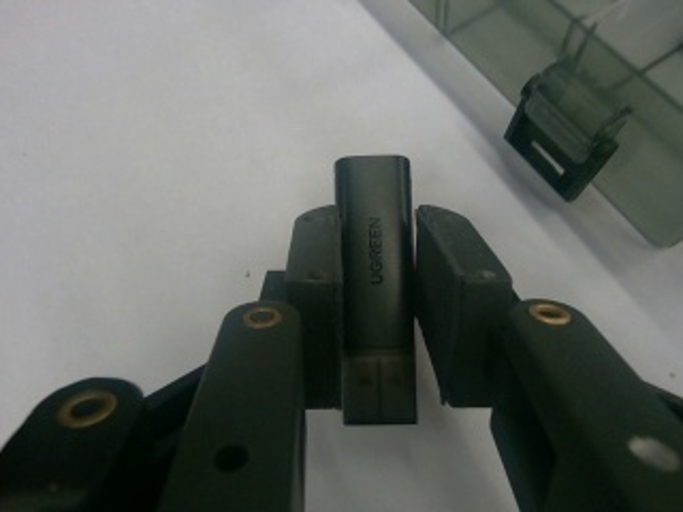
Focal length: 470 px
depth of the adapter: 10.1 cm.
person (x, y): No person in view.
